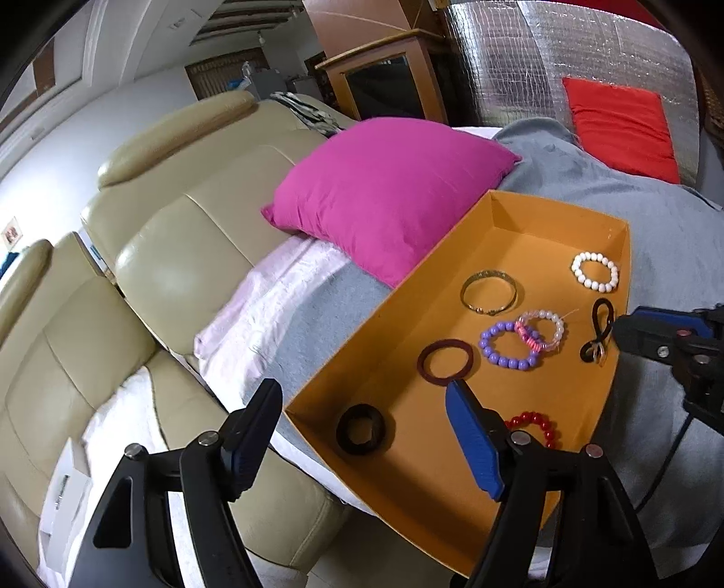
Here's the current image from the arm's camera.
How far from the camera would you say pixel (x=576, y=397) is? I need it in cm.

About 17.0 cm.

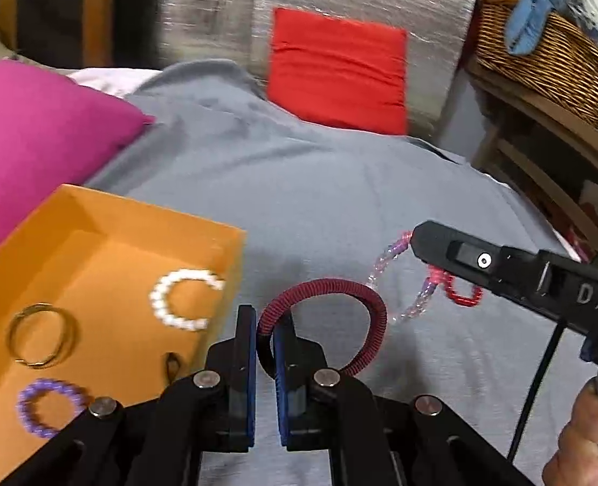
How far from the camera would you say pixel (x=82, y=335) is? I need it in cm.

About 22.3 cm.

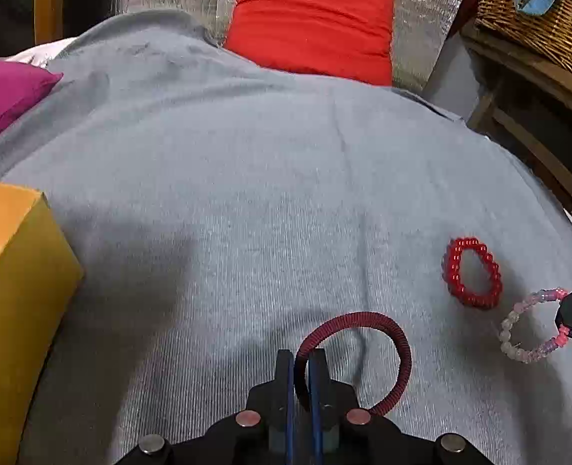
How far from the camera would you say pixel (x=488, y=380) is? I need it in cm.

About 13.9 cm.

